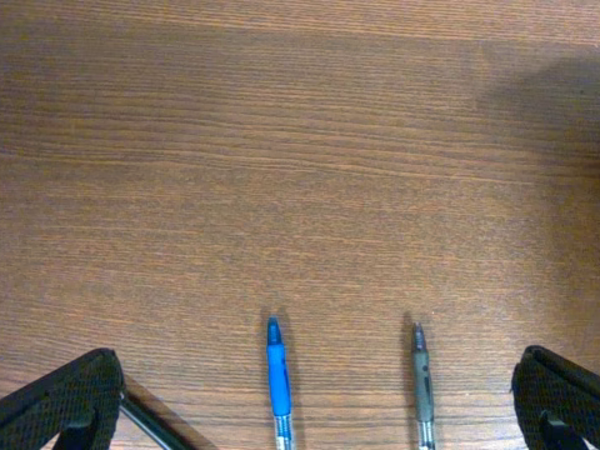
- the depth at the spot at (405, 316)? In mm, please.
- 255 mm
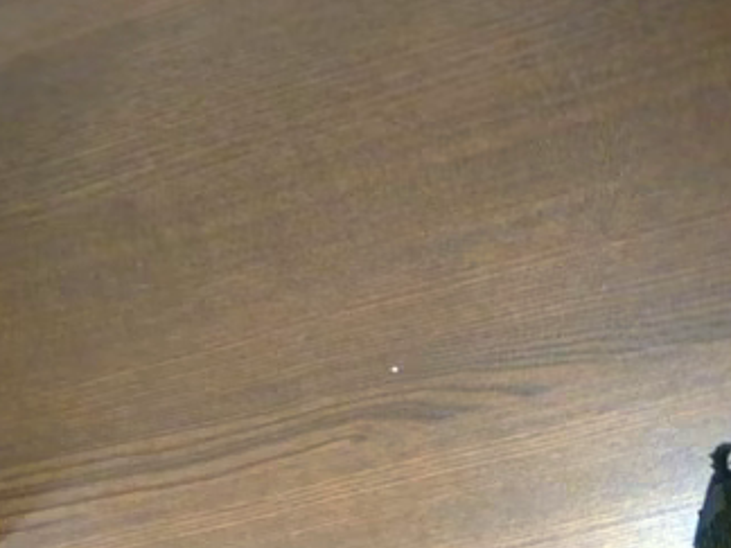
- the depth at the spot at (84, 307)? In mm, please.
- 423 mm
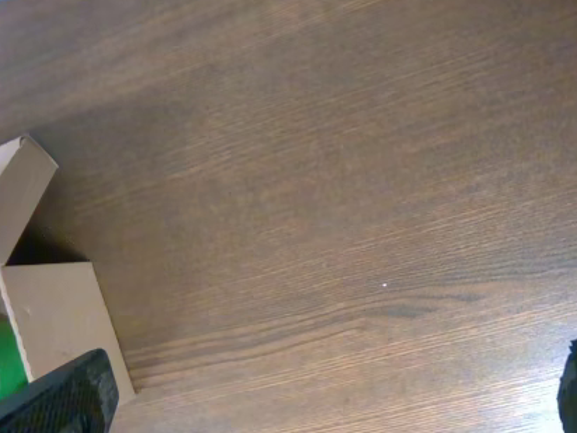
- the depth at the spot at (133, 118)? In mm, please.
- 456 mm
